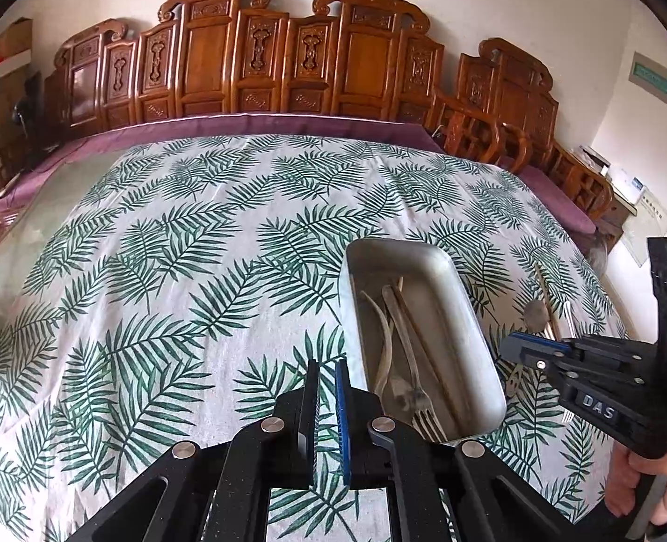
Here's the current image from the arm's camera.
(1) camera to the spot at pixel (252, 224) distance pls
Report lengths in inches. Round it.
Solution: 15 in
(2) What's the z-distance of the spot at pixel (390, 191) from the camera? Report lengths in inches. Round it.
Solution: 20 in
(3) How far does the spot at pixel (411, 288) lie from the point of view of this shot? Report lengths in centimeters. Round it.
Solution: 33 cm
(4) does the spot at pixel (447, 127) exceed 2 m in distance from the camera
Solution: No
